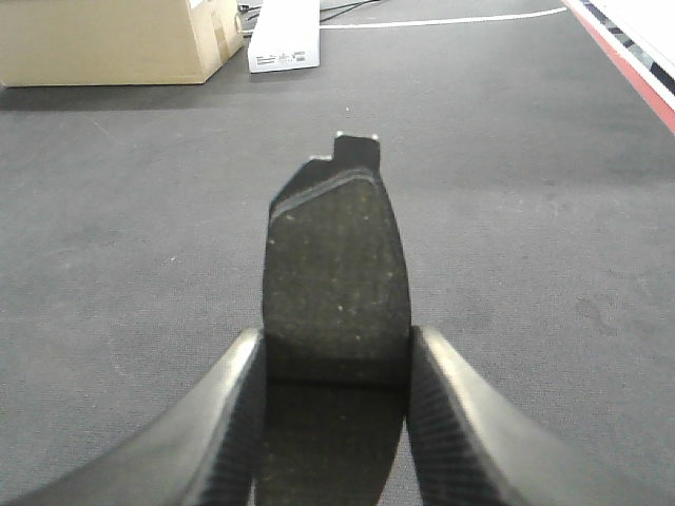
Input: Is pixel (13, 450) less than 20 centimeters from the camera?
A: No
B: Yes
Output: A
Input: Let me know the depth of pixel (494, 366).
A: 19.4 centimeters
B: 28.5 centimeters
C: 42.0 centimeters
Output: C
Input: Quick one: depth of pixel (501, 181)?
A: 23.4 centimeters
B: 38.8 centimeters
C: 106.6 centimeters
D: 64.3 centimeters
Output: D
Input: In this picture, how far from the camera is pixel (480, 104)?
A: 55.2 centimeters
B: 83.0 centimeters
Output: B
Input: Say which is more distant from the camera: pixel (313, 144) or pixel (416, 25).
A: pixel (313, 144)
B: pixel (416, 25)
Output: B
